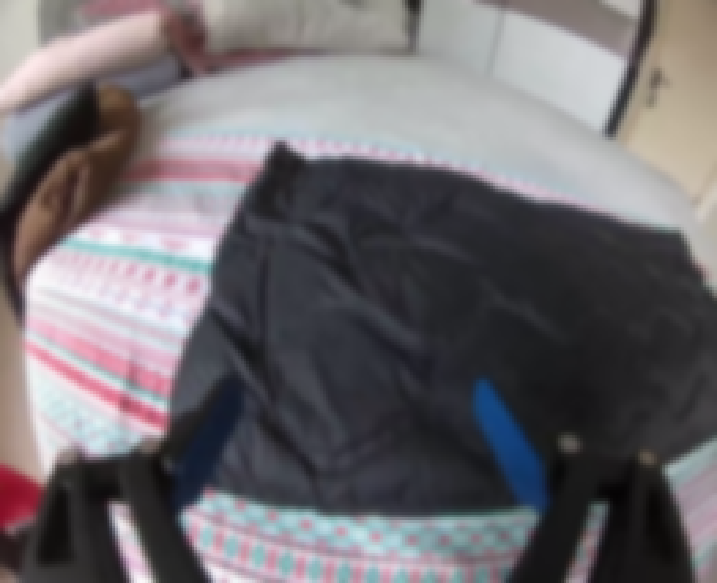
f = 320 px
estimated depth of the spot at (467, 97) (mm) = 861
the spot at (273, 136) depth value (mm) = 455
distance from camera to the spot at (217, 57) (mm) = 805
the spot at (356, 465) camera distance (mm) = 135
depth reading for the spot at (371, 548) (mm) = 147
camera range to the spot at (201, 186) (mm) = 348
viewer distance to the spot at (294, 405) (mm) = 147
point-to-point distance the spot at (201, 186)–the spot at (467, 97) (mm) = 908
